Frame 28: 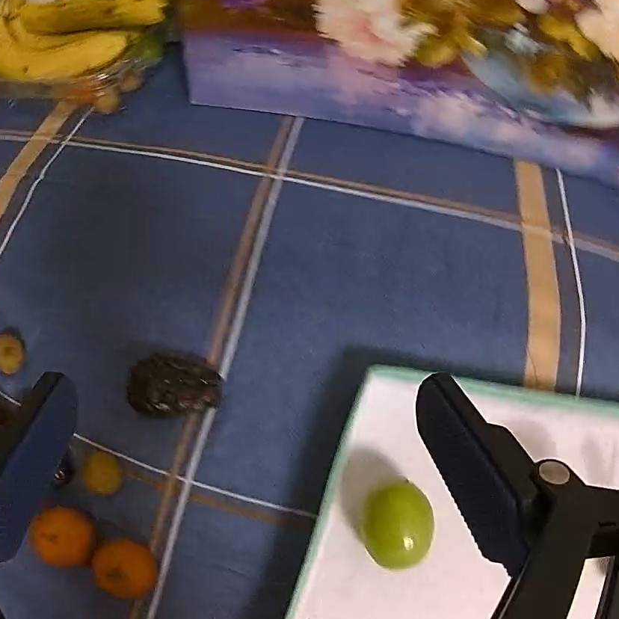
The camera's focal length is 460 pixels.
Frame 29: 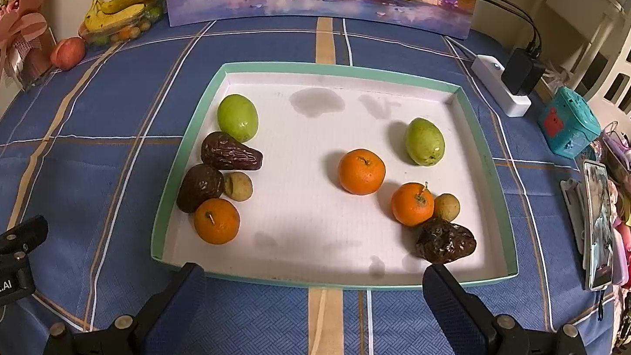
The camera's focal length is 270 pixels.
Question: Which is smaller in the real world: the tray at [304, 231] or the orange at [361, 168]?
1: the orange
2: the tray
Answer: 1

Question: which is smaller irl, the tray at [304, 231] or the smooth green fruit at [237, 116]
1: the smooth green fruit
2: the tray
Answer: 1

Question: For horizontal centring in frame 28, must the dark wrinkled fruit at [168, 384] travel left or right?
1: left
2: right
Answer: 2

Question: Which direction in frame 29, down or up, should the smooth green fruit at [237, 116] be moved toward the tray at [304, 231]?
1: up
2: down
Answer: 2

